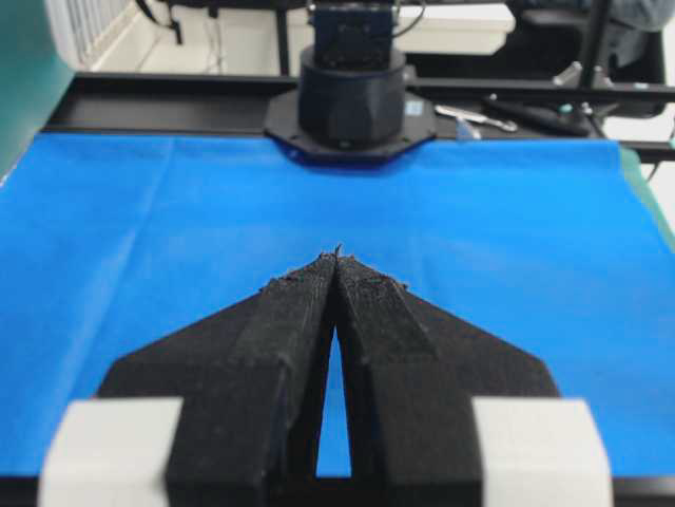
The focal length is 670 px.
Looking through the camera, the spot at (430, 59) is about 1571 mm away.
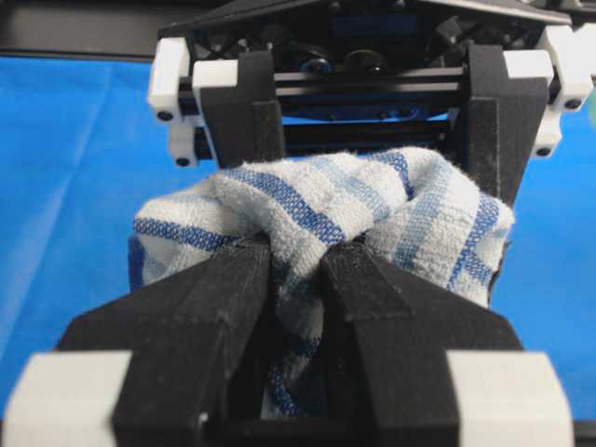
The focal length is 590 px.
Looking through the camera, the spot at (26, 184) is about 517 mm away.
